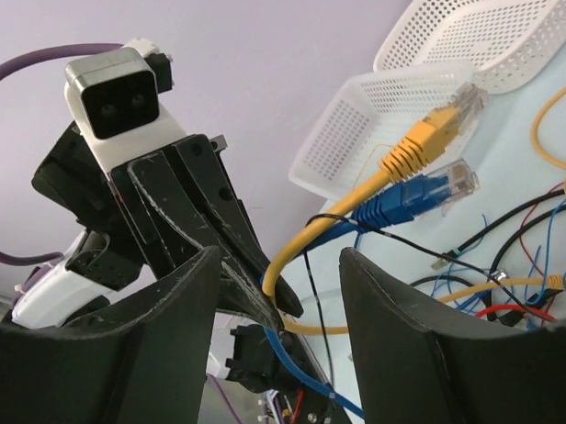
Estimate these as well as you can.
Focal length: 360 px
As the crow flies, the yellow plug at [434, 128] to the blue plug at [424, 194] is 2.2cm.
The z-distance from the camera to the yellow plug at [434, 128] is 11.8cm.
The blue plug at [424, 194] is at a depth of 11.6cm.
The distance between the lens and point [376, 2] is 74.8cm.
